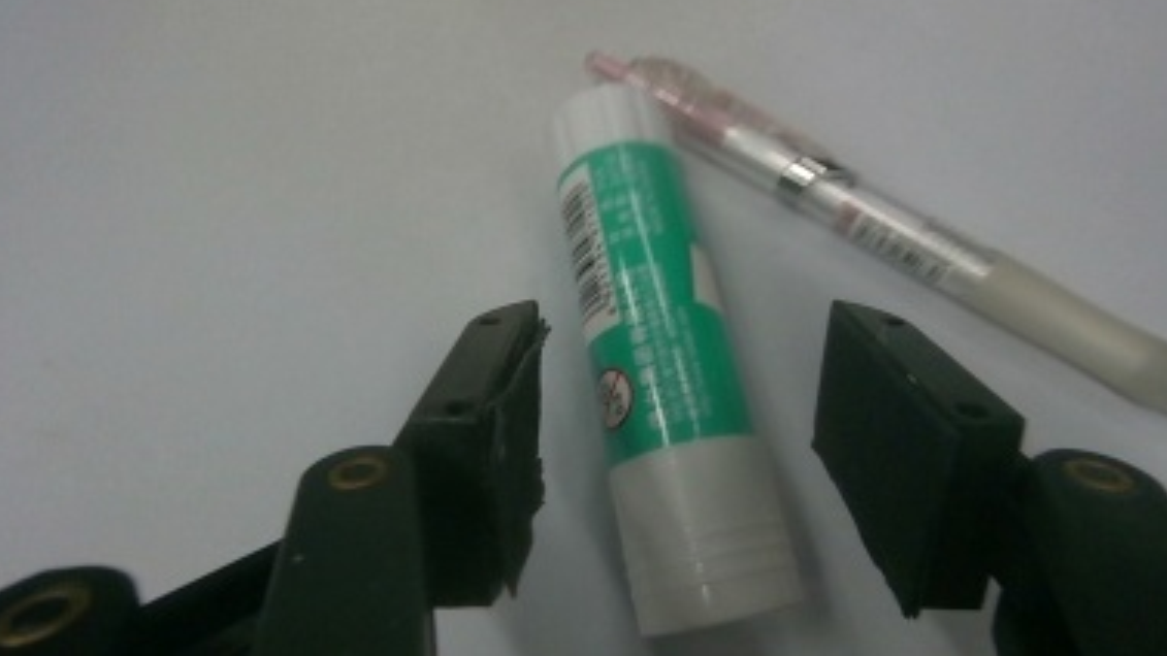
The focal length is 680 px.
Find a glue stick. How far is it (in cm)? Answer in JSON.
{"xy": [657, 357], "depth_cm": 11.1}
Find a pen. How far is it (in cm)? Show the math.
Position in the image: (924, 236)
Edges: (911, 273), (940, 222)
Size in pixels = √((940 − 911)² + (273 − 222)²) = 59 px
True size ≈ 1.1 cm
Distance = focal length × true size / size in pixels = 680 × 1.1 / 59 = 12.7 cm
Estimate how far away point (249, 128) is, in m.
0.160
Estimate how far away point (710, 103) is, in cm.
14.7
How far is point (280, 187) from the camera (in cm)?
15.3
